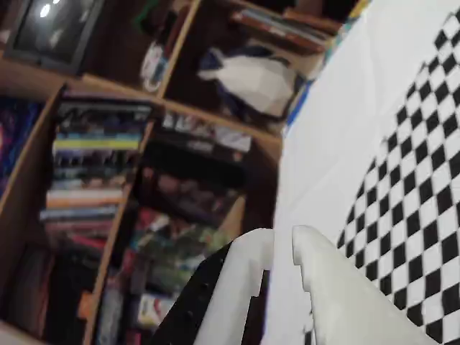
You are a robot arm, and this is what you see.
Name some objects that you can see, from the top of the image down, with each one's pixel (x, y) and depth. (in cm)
1. book: [330, 26], 71.4 cm
2. book: [305, 31], 118.3 cm
3. television: [54, 34], 118.6 cm
4. book: [318, 45], 121.5 cm
5. wooden shelf unit: [108, 71], 135.5 cm
6. book: [107, 113], 113.6 cm
7. book: [72, 129], 110.6 cm
8. book: [121, 135], 113.9 cm
9. book: [224, 136], 122.9 cm
10. book: [109, 144], 112.4 cm
11. book: [62, 158], 107.9 cm
12. book: [101, 172], 109.9 cm
13. book: [116, 182], 110.3 cm
14. book: [55, 198], 103.7 cm
15. book: [100, 212], 107.1 cm
16. book: [100, 227], 106.7 cm
17. black white checkerboard: [401, 231], 31.6 cm
18. book: [152, 309], 96.3 cm

